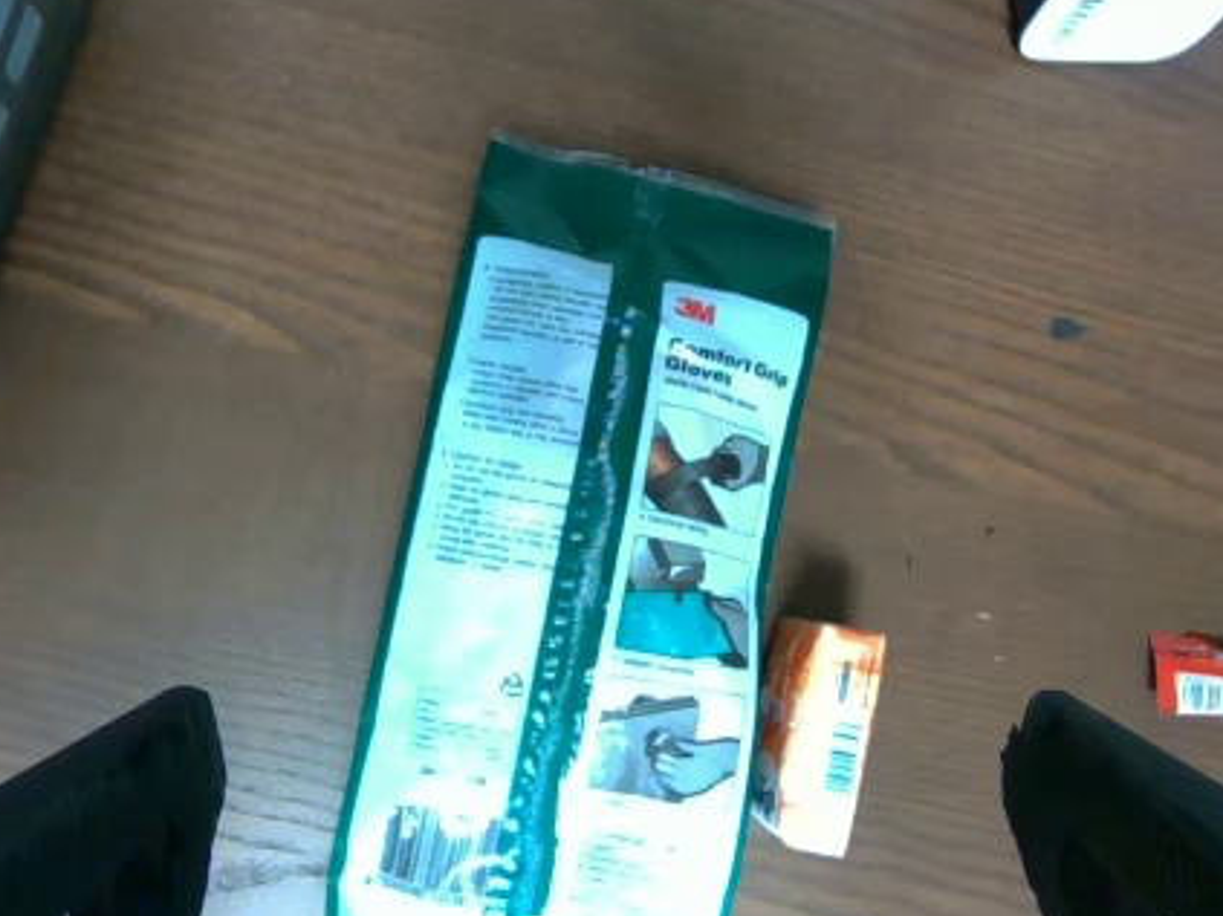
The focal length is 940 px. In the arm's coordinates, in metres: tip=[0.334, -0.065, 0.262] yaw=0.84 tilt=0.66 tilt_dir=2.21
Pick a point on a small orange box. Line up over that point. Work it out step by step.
Small orange box: pixel (822, 683)
Where the gripper would land: (500, 635)
Offset right in the image ≈ 0.109 m
Offset up in the image ≈ -0.017 m
Image right, in the arm's axes = (cos(yaw), sin(yaw)) = (cos(0.84), sin(0.84)) = (0.667, 0.745)
Image up, in the arm's axes = (-sin(yaw), cos(yaw)) = (-0.745, 0.667)
Move = offset right * image right + offset up * image up = 0.109 * (0.667, 0.745) + (-0.017) * (-0.745, 0.667) = (0.085, 0.070) m
Target = tip + move = (0.334, -0.065) + (0.085, 0.070) = (0.419, 0.005) m
Distance to move = sqrt(0.085^2 + 0.070^2) = 0.110 m
Lined up already (within 0.02 m)? 0.110 >= 0.02, so no
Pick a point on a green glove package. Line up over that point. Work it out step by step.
Green glove package: pixel (547, 796)
Where the gripper would land: (500, 635)
Offset right in the image ≈ 0.016 m
Offset up in the image ≈ -0.053 m
Image right, in the arm's axes = (cos(yaw), sin(yaw)) = (cos(0.84), sin(0.84)) = (0.667, 0.745)
Image up, in the arm's axes = (-sin(yaw), cos(yaw)) = (-0.745, 0.667)
Move = offset right * image right + offset up * image up = 0.016 * (0.667, 0.745) + (-0.053) * (-0.745, 0.667) = (0.050, -0.023) m
Target = tip + move = (0.334, -0.065) + (0.050, -0.023) = (0.384, -0.088) m
Distance to move = sqrt(0.050^2 + (-0.023)^2) = 0.055 m
Lined up already (within 0.02 m)? 0.055 >= 0.02, so no
